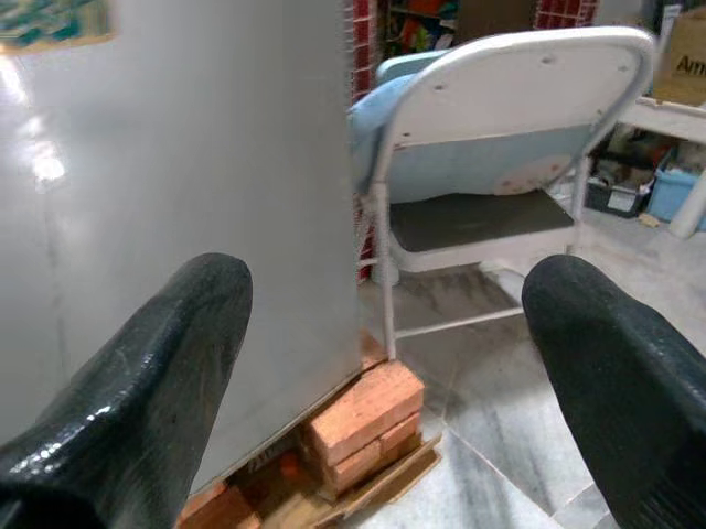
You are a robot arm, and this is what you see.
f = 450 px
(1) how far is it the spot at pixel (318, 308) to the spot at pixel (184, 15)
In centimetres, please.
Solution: roughly 38.5 centimetres
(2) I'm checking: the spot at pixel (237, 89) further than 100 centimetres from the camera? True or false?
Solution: false
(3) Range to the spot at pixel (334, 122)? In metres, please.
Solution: Around 0.502 metres.
